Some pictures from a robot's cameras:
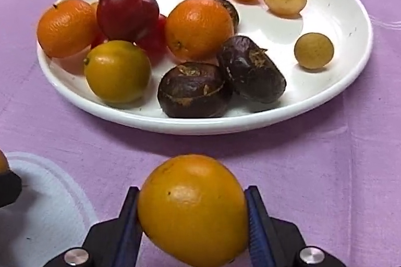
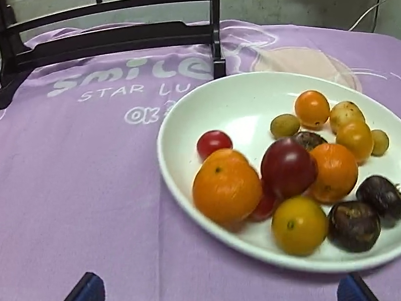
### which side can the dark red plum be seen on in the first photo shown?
left

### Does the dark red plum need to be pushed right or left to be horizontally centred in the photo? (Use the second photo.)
left

